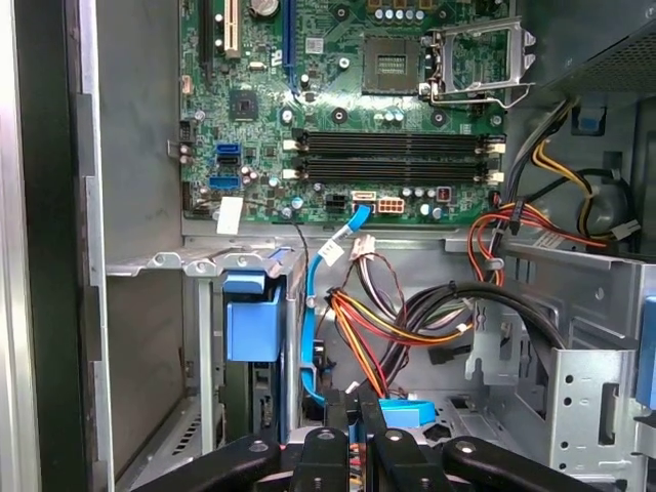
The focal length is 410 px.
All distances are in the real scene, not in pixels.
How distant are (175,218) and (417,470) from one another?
0.269m

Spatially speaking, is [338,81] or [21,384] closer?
[21,384]

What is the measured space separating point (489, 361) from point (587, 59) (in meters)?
0.196

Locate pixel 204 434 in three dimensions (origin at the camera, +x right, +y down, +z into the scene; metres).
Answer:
(-0.057, 0.085, 0.187)

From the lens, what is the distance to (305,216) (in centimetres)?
31.5

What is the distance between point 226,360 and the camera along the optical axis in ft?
0.603

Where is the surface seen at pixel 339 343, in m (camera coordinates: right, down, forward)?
(0.010, 0.077, 0.337)

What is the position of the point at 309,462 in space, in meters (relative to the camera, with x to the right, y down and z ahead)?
(-0.005, 0.051, 0.098)

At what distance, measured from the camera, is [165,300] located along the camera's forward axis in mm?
296

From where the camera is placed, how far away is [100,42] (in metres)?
0.208

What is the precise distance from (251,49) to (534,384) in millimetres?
314

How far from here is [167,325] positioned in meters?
0.300

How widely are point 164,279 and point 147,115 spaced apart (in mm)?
113

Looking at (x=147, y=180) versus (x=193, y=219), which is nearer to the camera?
(x=147, y=180)

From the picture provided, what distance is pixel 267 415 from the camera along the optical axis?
0.189 metres

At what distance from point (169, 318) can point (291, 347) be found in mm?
151

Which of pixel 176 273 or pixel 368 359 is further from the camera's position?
pixel 176 273

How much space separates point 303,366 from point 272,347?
0.077 m

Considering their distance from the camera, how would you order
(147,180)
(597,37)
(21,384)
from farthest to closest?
(147,180) → (597,37) → (21,384)

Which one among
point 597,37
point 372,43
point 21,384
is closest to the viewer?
point 21,384

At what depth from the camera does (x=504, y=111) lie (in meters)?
0.316

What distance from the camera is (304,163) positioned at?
0.300 m

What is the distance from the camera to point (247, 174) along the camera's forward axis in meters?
0.307
